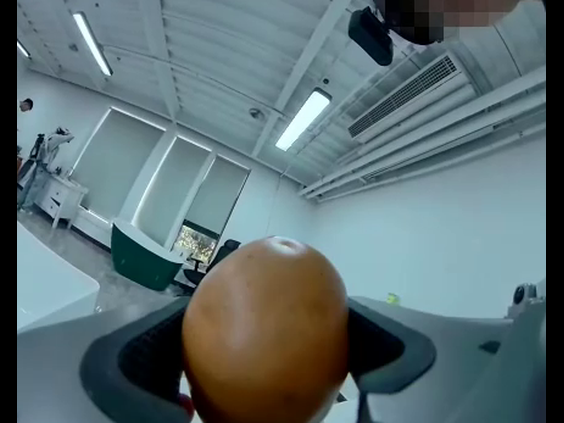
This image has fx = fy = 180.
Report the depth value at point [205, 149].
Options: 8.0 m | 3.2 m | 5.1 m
3.2 m

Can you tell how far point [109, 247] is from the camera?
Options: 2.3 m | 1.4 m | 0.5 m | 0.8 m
2.3 m

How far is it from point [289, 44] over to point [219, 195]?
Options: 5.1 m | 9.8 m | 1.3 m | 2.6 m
2.6 m

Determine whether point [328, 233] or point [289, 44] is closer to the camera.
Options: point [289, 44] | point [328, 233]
point [289, 44]

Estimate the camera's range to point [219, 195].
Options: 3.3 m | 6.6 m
3.3 m

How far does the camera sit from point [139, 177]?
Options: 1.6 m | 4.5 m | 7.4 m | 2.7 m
2.7 m

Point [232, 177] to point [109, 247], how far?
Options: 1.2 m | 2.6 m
2.6 m

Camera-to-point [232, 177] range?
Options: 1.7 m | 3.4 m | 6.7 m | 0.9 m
3.4 m

